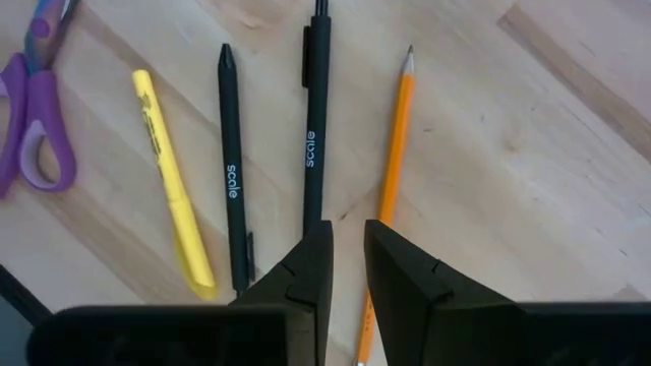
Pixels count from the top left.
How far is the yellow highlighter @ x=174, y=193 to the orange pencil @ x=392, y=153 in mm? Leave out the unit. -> 125
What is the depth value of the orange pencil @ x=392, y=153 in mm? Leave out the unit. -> 169
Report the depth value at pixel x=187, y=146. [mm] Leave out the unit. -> 193
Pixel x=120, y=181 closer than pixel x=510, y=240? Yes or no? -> No.
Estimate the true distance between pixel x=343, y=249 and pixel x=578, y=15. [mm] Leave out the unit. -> 156
